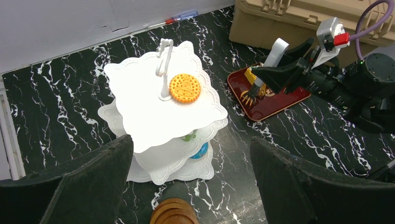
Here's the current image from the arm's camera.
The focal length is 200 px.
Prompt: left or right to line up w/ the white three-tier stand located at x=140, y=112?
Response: left

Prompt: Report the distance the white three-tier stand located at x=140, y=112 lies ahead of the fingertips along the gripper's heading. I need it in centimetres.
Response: 10.5

